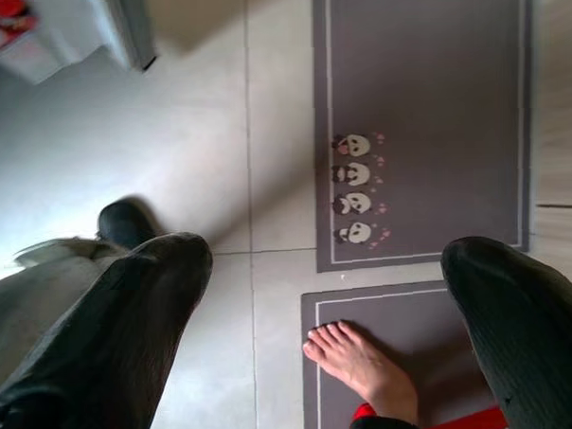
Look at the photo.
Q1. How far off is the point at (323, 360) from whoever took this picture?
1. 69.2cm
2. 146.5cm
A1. 1

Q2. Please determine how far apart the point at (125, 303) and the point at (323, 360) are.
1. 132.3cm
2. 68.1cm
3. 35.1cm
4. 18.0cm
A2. 2

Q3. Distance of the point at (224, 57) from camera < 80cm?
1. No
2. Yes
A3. 2

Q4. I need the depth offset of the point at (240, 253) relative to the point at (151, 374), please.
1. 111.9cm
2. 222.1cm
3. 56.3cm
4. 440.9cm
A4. 3

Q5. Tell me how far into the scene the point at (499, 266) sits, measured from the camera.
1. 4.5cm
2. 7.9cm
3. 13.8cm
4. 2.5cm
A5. 2

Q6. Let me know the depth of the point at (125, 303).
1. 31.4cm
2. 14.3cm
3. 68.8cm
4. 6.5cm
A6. 4

